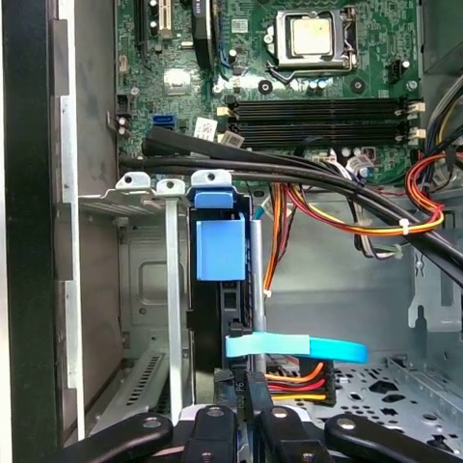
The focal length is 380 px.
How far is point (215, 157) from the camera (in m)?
0.239
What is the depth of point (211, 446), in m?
0.093
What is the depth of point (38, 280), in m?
0.149
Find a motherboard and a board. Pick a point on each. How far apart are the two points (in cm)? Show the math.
Motherboard: at (252, 74), depth: about 30.8 cm
Board: at (387, 23), depth: about 30.9 cm
Offset in the image plane: about 11.9 cm
Depth offset = 30.9 - 30.8 = 0.1 cm
Straight-line distance = sqrt(offset in the image plane^2 + depth offset^2) = sqrt(11.9^2 + 0.1^2) = 11.9 cm
